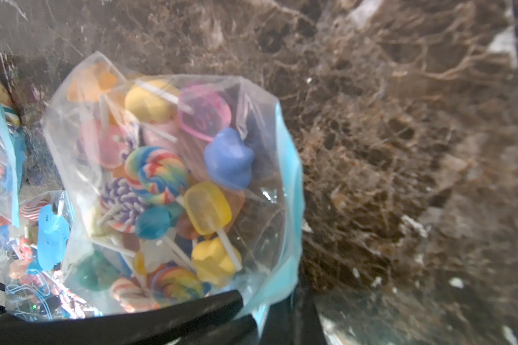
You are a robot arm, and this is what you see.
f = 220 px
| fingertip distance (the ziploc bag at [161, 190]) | 7.3 cm |
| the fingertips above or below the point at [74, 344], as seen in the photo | above |
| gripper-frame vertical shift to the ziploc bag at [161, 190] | up by 3.1 cm |
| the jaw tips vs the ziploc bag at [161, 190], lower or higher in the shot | lower |
